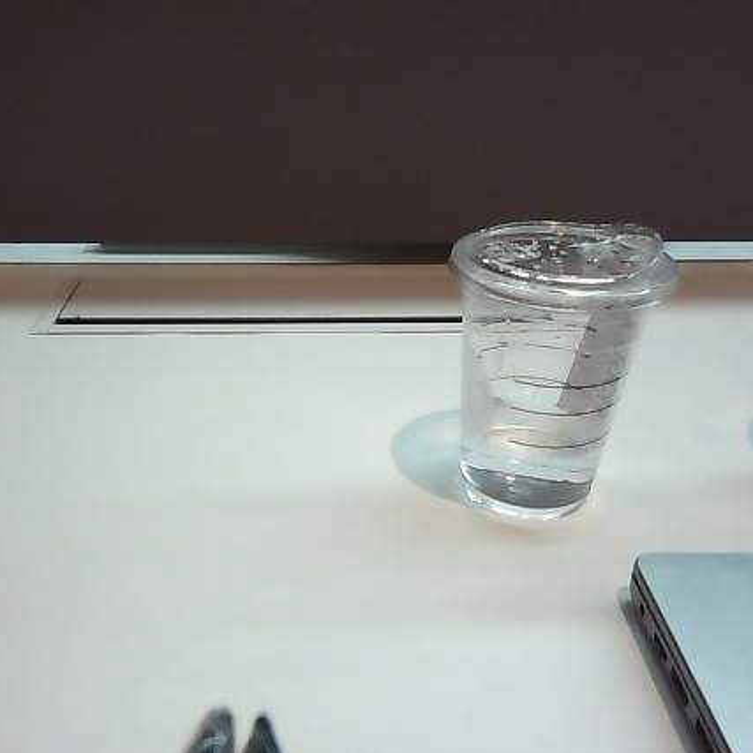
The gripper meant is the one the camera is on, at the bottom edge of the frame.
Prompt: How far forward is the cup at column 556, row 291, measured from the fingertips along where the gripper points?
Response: The along-axis distance from the fingertips to the cup at column 556, row 291 works out to 25.0 centimetres.

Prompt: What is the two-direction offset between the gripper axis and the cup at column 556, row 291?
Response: Aligning the claw with the cup at column 556, row 291 in gripper coordinates takes 10.4 centimetres right and 3.2 centimetres down.

